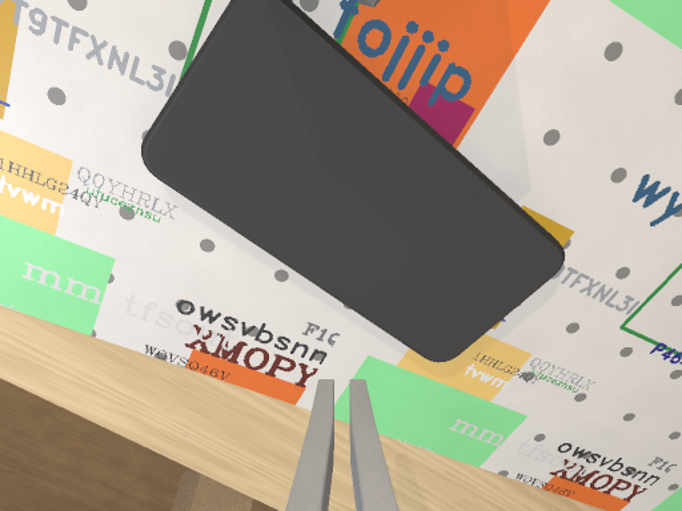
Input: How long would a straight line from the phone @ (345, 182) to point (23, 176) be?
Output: About 11.0 cm.
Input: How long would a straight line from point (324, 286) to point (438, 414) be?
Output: About 9.3 cm.
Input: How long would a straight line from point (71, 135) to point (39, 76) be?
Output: About 1.9 cm.
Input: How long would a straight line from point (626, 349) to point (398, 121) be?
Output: About 14.5 cm.
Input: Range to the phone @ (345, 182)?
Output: About 15.5 cm.
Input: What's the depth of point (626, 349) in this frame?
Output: About 20.3 cm.
